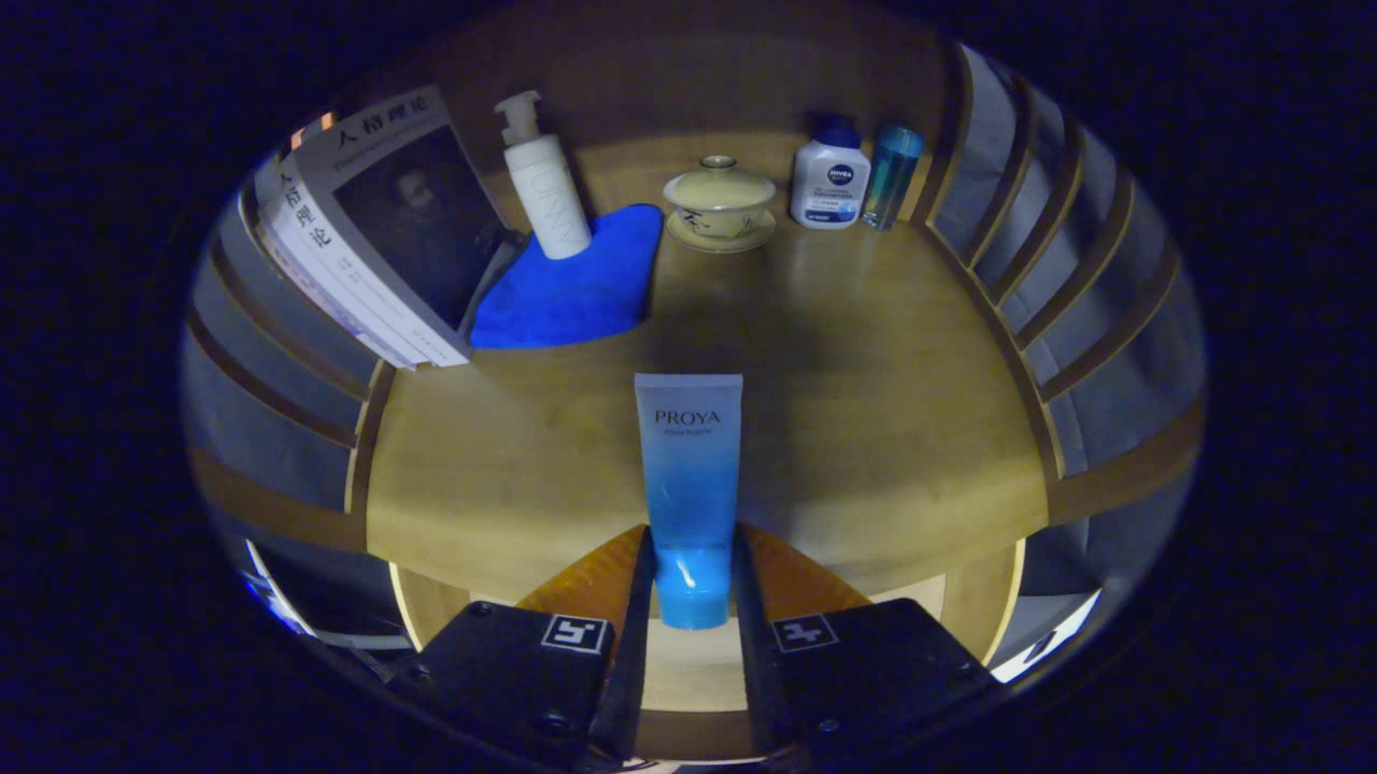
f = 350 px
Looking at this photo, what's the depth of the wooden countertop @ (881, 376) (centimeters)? Approx. 19.4 centimeters.
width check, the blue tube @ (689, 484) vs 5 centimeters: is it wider Nope.
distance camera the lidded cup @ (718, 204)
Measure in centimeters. Approx. 19.8 centimeters.
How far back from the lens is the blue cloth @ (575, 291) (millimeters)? Approx. 223 millimeters.
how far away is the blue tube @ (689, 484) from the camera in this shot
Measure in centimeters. Approx. 11.7 centimeters.
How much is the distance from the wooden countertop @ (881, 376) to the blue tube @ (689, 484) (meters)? Approx. 0.148 meters.
